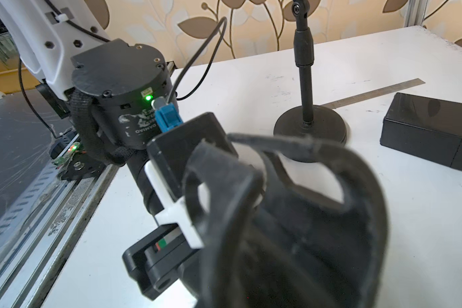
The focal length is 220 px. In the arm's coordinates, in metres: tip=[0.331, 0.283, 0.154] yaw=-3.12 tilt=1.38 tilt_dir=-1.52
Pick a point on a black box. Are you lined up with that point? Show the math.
Black box: pixel (432, 129)
Going straight down, the gripper lands: below the image
Gap right in the image ≈ 0.187 m
Gap up in the image ≈ 0.165 m
Image right, in the arm's axes = (cos(yaw), sin(yaw)) = (cos(-3.12), sin(-3.12)) = (-1.000, -0.022)
Image up, in the arm's axes = (-sin(yaw), cos(yaw)) = (0.022, -1.000)
Move = gap right × image right + gap up × image up = 0.187 × (-1.000, -0.022) + 0.165 × (0.022, -1.000) = (-0.183, -0.169) m
New position = tip + move = (0.331, 0.283) + (-0.183, -0.169) = (0.148, 0.114) m
Distance to move = √((-0.183)² + (-0.169)²) = 0.249 m
Lined up (within 0.02 m)? 0.249 ≥ 0.02, so no
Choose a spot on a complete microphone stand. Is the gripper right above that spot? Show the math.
Complete microphone stand: pixel (307, 81)
Going straight down, the gripper lands: below the image
Gap right in the image ≈ 0.048 m
Gap up in the image ≈ 0.233 m
Image right, in the arm's axes = (cos(yaw), sin(yaw)) = (cos(-3.12), sin(-3.12)) = (-1.000, -0.022)
Image up, in the arm's axes = (-sin(yaw), cos(yaw)) = (0.022, -1.000)
Move = gap right × image right + gap up × image up = 0.048 × (-1.000, -0.022) + 0.233 × (0.022, -1.000) = (-0.043, -0.234) m
New position = tip + move = (0.331, 0.283) + (-0.043, -0.234) = (0.288, 0.049) m
Distance to move = √((-0.043)² + (-0.234)²) = 0.238 m
Lined up (within 0.02 m)? 0.238 ≥ 0.02, so no
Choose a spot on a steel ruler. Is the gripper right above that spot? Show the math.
Steel ruler: pixel (372, 95)
Going straight down, the gripper lands: below the image
Gap right in the image ≈ 0.176 m
Gap up in the image ≈ 0.311 m
Image right, in the arm's axes = (cos(yaw), sin(yaw)) = (cos(-3.12), sin(-3.12)) = (-1.000, -0.022)
Image up, in the arm's axes = (-sin(yaw), cos(yaw)) = (0.022, -1.000)
Move = gap right × image right + gap up × image up = 0.176 × (-1.000, -0.022) + 0.311 × (0.022, -1.000) = (-0.169, -0.315) m
New position = tip + move = (0.331, 0.283) + (-0.169, -0.315) = (0.162, -0.032) m
Distance to move = √((-0.169)² + (-0.315)²) = 0.357 m
Lined up (within 0.02 m)? 0.357 ≥ 0.02, so no
